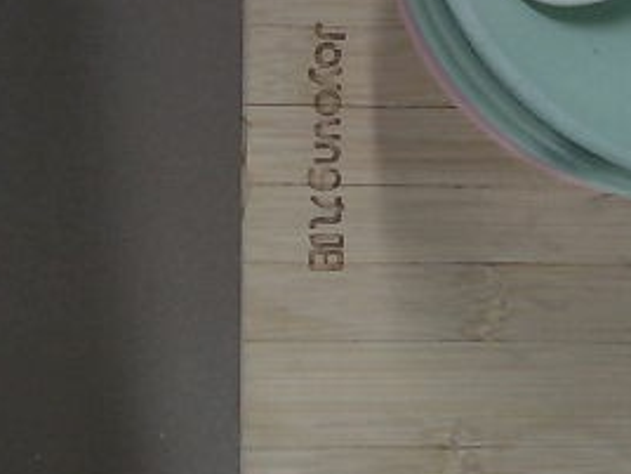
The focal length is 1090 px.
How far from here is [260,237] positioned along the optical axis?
31.0 cm

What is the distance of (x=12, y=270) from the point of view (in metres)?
0.321

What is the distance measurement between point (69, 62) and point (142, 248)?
0.192ft

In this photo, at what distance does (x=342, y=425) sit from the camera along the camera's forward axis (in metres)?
0.318

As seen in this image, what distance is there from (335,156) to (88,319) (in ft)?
0.287

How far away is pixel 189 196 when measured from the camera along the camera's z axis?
1.050 ft

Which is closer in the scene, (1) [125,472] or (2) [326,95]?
(2) [326,95]

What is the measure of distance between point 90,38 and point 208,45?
3.4 cm

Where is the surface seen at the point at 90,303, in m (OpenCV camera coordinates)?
(-0.066, 0.019, 0.323)

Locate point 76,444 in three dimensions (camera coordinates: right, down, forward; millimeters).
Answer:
(-70, 60, 327)

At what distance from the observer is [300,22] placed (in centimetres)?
30.3

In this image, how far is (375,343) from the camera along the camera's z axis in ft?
1.035

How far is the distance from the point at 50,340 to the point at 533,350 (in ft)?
0.461

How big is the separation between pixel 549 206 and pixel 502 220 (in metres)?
0.014

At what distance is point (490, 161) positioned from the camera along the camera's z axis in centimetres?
31.1

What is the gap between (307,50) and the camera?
30.4cm

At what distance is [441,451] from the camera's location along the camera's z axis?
1.051 ft

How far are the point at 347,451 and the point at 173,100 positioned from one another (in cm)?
11.3

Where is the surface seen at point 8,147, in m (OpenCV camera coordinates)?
(-0.090, -0.026, 0.317)
